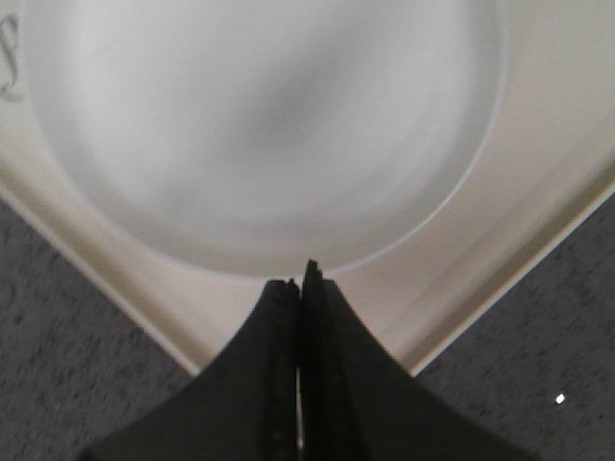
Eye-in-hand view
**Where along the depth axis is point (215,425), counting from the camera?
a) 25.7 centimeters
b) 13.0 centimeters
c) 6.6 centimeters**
c) 6.6 centimeters

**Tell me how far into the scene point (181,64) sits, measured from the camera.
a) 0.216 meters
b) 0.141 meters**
a) 0.216 meters

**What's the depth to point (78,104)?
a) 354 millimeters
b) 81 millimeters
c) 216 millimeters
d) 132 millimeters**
c) 216 millimeters

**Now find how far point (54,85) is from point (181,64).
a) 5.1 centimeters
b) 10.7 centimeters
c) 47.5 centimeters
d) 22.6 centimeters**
a) 5.1 centimeters

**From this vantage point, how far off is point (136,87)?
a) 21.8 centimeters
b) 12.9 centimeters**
a) 21.8 centimeters

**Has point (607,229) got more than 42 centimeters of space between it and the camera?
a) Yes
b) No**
b) No

